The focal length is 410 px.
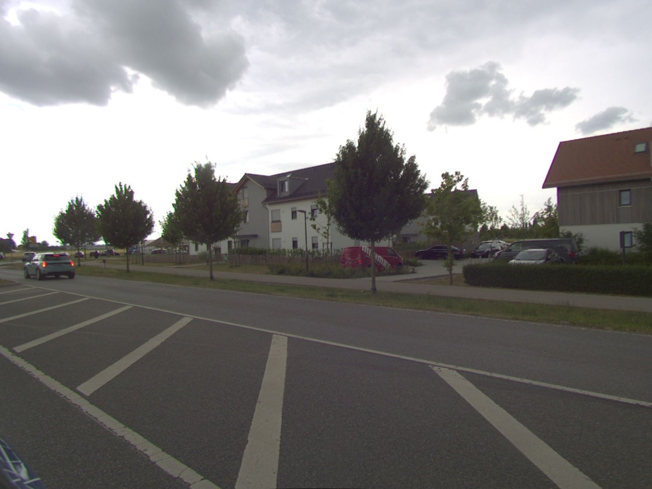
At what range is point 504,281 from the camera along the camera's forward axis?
1814 centimetres

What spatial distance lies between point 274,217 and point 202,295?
28.5m

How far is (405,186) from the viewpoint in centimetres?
1539

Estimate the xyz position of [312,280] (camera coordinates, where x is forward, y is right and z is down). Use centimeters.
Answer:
(2424, -83, 208)

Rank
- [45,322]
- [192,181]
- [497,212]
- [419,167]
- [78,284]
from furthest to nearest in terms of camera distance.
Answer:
[497,212] > [192,181] > [78,284] > [419,167] > [45,322]

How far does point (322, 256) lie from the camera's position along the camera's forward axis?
3404 cm

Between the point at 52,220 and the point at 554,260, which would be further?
the point at 52,220

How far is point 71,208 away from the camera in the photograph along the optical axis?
3983 centimetres

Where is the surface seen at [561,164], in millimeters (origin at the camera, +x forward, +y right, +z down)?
(32334, 18595, -6138)

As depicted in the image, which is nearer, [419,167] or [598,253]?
[419,167]

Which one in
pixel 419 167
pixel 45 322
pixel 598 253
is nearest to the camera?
pixel 45 322

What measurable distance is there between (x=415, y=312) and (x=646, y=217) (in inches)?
1046

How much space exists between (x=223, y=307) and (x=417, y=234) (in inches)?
534

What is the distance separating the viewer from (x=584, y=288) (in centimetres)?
1629

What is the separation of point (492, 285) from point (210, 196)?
51.4 feet

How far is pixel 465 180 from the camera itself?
2109 cm

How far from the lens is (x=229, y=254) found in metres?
40.3

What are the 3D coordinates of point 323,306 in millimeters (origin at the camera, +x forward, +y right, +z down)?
(10638, -67, 1576)

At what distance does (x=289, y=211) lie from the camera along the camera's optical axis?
40.2 meters

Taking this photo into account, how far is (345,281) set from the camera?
74.9 feet

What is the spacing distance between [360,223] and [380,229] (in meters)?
0.94

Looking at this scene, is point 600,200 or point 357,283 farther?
point 600,200

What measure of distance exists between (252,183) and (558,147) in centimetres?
2920
